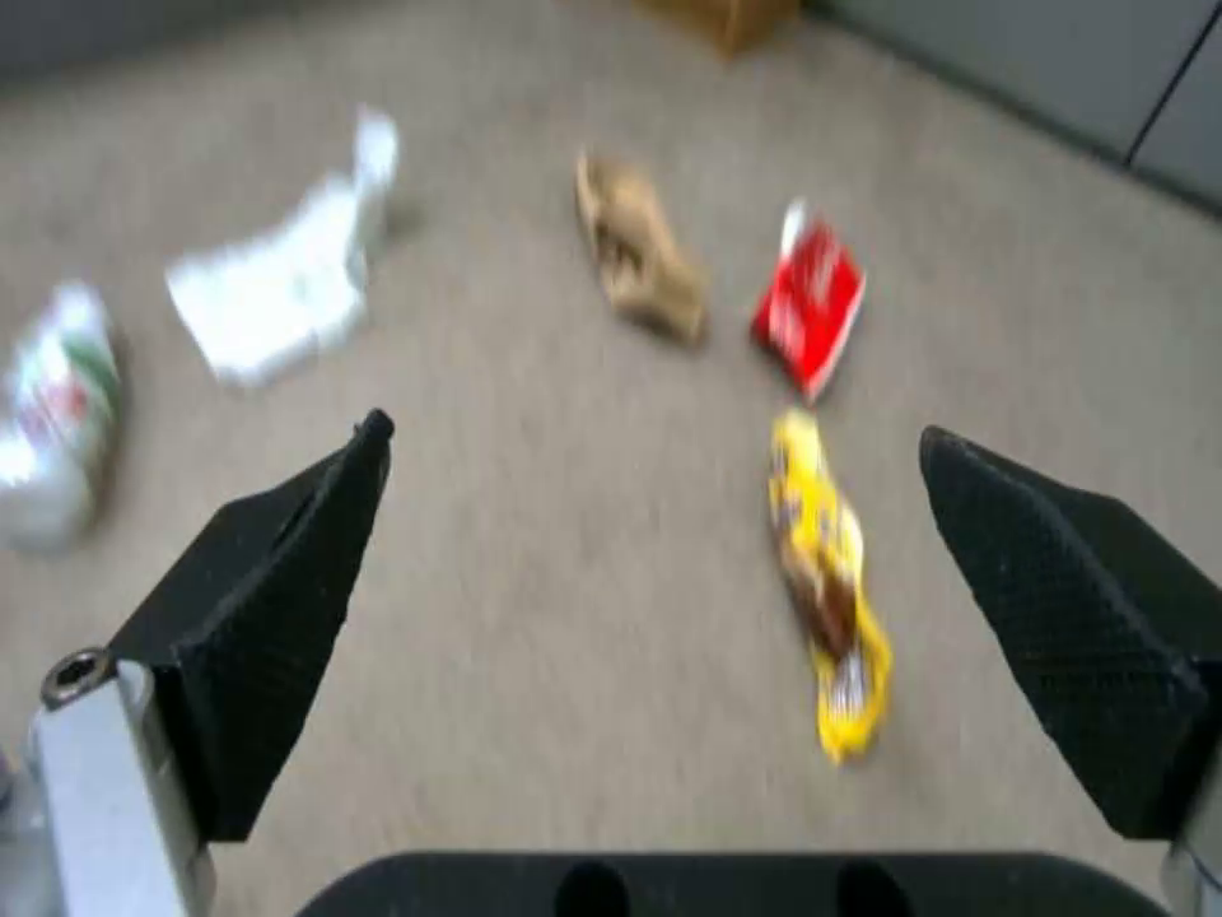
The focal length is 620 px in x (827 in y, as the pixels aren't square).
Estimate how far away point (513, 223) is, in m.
0.573
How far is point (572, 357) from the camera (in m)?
0.486
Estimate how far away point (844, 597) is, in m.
0.378
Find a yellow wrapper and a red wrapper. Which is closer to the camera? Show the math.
Yellow wrapper: pixel (803, 498), depth ≈ 42.3 cm
Red wrapper: pixel (808, 310), depth ≈ 53.8 cm
Comparison: 42.3 < 53.8
Answer: yellow wrapper
